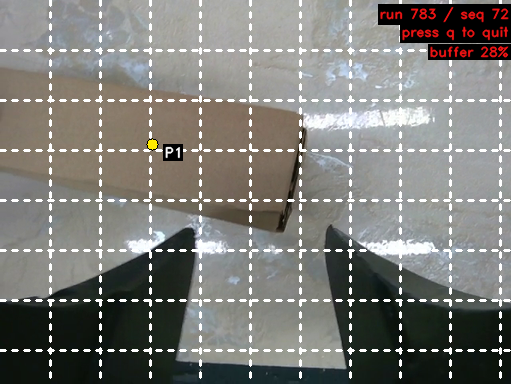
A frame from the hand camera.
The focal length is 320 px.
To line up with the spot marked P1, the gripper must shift left.
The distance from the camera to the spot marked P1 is 15 cm.
